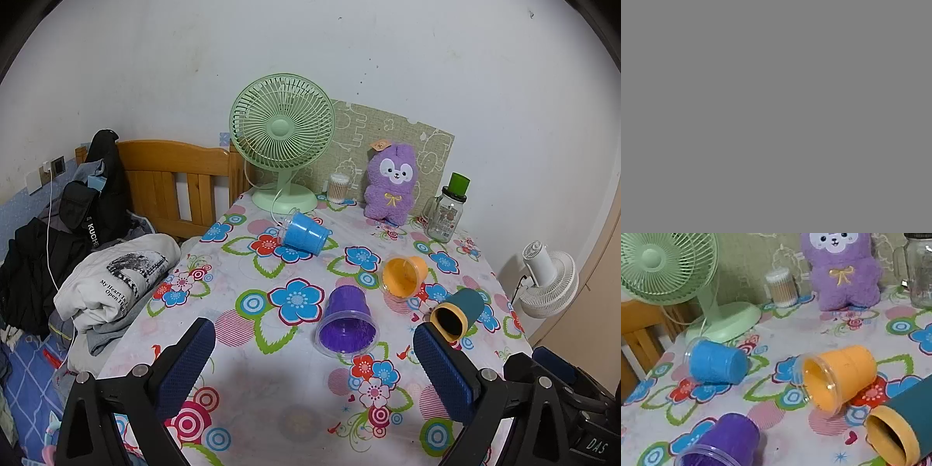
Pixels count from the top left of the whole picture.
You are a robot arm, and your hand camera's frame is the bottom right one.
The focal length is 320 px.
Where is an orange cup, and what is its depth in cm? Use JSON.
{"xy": [838, 374], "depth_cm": 33.0}
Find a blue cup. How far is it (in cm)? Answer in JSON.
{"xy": [717, 360], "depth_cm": 46.7}
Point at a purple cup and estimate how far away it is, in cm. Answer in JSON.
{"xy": [719, 456], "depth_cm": 27.8}
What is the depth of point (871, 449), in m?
0.307
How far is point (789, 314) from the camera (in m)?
0.628
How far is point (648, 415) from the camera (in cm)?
50.5
